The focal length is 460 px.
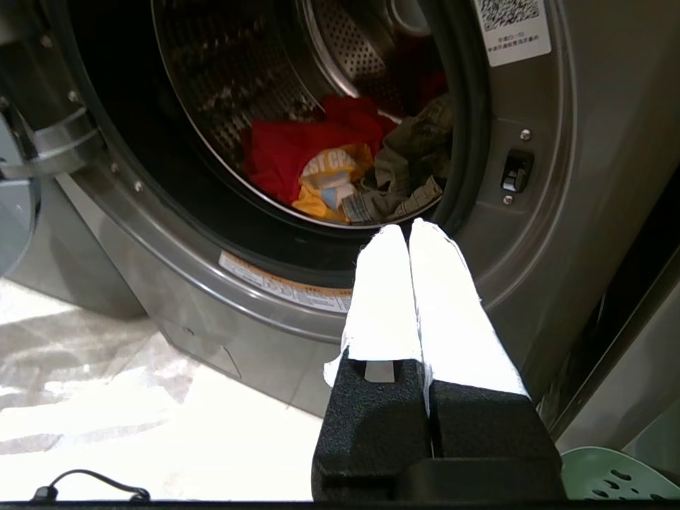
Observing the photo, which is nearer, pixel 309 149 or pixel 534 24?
pixel 534 24

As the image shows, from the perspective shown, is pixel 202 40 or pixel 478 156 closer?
pixel 478 156

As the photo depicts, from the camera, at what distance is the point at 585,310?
38.7cm

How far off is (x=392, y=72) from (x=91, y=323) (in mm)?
770

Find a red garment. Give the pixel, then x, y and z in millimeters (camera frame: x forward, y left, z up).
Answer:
(283, 151), at (707, 84, 156)

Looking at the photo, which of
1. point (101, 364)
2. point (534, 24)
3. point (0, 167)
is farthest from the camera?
point (101, 364)

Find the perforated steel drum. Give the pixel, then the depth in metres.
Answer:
(234,78), 0.712 metres

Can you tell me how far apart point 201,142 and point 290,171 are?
0.132 meters

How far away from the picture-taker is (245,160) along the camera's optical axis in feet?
2.212

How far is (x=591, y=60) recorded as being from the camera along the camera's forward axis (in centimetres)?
23.8

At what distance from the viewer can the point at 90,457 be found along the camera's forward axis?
2.527 ft

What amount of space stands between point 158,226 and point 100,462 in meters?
0.433

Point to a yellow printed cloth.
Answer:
(329, 180)

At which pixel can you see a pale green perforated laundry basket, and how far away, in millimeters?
(605, 478), 466 millimeters

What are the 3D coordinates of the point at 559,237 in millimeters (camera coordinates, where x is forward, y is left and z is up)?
(330, -163, 13)

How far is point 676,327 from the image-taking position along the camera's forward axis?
0.331 m

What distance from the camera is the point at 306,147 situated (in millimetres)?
711

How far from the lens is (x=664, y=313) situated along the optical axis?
0.331 metres

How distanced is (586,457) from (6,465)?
2.847 feet

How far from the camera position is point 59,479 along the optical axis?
753 mm

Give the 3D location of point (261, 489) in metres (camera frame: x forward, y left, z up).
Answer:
(0.709, 0.118, -0.360)

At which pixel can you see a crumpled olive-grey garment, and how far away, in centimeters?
[409,166], 62.8 centimeters
